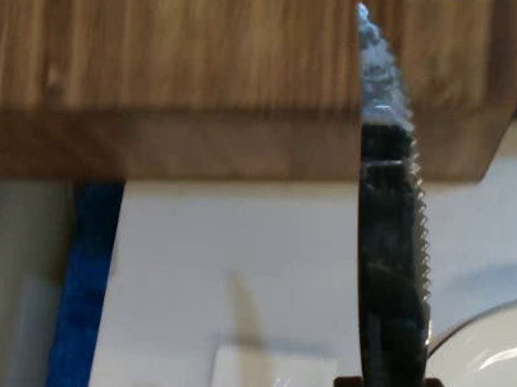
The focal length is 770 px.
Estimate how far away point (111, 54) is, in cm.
36.2
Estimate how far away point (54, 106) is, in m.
0.37
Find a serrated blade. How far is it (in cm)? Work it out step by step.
Position in the image: (393, 270)
Opposite edges: (358, 216), (424, 216)
Size in the image = 424 - 358 = 66 px
Actual size ≈ 1.5 cm
Depth = focal length · actual size / size in the image = 770 · 1.5 / 66 = 17.5 cm
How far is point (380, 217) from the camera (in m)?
0.17
